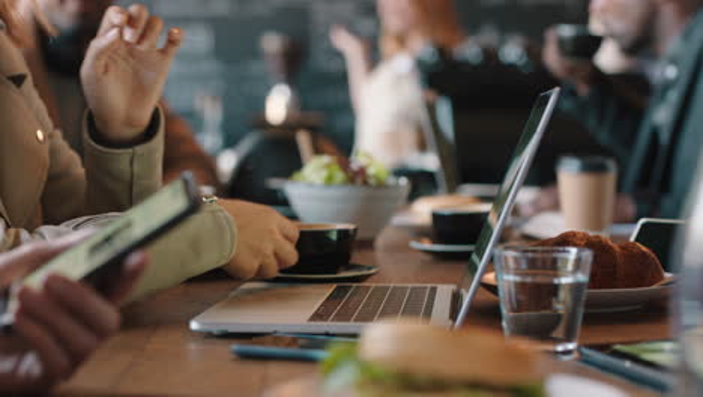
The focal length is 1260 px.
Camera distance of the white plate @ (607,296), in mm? 1172 millimeters
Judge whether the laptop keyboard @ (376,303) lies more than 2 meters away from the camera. Nope
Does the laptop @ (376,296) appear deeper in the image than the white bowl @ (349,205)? Nope
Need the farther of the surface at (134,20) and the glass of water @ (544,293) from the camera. The surface at (134,20)
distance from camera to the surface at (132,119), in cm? 155.3 centimeters
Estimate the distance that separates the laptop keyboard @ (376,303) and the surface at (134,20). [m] 0.471 meters
